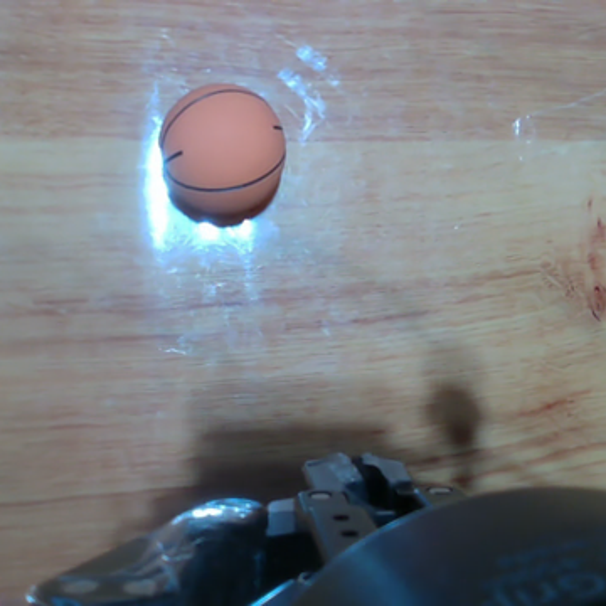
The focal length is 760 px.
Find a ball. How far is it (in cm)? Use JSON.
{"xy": [223, 135], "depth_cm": 33.4}
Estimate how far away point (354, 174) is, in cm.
39.1
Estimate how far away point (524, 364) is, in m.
0.394
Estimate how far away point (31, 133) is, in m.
0.388
